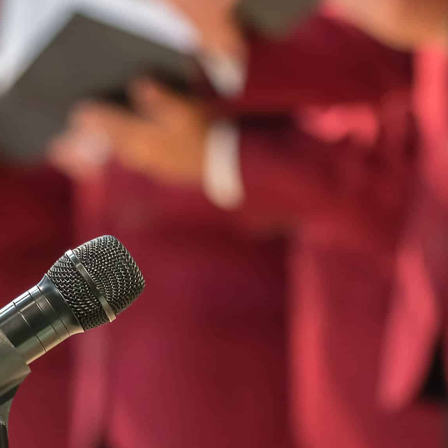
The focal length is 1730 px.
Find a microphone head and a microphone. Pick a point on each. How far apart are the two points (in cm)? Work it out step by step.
Microphone head: pixel (97, 280), depth ≈ 107.4 cm
Microphone: pixel (23, 326), depth ≈ 107.2 cm
Difference in the image plane ≈ 5.4 cm
Depth difference = 107.4 - 107.2 = 0.2 cm
Total distance = sqrt(difference in the image plane^2 + depth difference^2) = sqrt(5.4^2 + 0.2^2) = 5.4 cm
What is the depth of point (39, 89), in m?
1.63
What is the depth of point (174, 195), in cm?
172.0
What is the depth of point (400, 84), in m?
1.58
